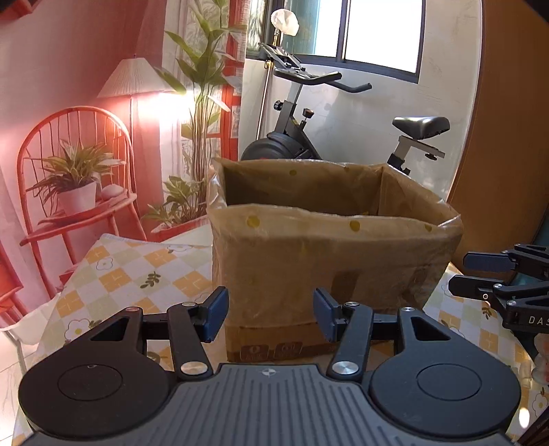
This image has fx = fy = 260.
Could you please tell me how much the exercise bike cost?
I'm sorry, but I can't tell its price from a photo.
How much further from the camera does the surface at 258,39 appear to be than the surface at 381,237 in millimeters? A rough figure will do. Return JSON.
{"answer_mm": 1144}
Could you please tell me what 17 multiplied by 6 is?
It is 102.
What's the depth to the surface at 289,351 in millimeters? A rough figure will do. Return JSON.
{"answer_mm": 315}
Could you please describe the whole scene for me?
This is an indoor room with a large open brown box in the middle and a patterned rug on the floor. Behind it are a red chair holding a potted plant, a glowing lamp, a tall leafy plant and an exercise bike near a window. Black gripper parts are visible along the bottom of the view.
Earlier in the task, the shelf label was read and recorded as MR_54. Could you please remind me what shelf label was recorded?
It was MR_54.
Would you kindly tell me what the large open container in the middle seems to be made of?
It seems to be made of cardboard.
